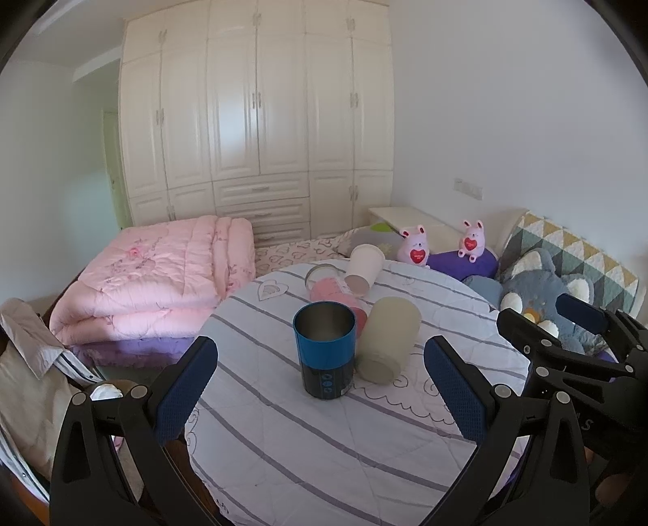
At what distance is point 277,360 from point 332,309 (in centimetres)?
11.7

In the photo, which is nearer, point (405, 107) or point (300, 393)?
point (300, 393)

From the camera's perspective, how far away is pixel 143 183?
61.06 inches

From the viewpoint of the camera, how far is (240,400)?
0.254 metres

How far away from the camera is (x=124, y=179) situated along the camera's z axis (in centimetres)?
147.1

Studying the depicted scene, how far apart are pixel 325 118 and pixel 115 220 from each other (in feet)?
9.732

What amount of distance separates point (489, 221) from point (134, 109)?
2.581 meters

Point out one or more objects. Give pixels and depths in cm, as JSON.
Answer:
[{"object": "pink cup", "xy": [333, 289], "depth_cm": 36.4}, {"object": "striped table", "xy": [325, 437], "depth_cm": 21.6}, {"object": "beige cup", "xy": [387, 341], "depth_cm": 27.3}, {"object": "white paper cup", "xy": [364, 268], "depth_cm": 44.6}, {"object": "upright blue metal tumbler", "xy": [325, 350], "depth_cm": 22.2}]

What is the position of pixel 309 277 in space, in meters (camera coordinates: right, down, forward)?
(-0.025, 0.025, 0.423)

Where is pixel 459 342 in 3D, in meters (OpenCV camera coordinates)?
(0.209, 0.122, 0.331)

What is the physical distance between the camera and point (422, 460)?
0.181 meters

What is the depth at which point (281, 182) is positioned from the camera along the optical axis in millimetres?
1886

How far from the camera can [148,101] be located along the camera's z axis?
49.78 inches

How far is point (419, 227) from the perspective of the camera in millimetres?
768

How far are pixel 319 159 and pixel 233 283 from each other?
135.9 centimetres

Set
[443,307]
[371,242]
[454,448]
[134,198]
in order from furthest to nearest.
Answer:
[134,198] → [371,242] → [443,307] → [454,448]

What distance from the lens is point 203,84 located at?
1.359 m
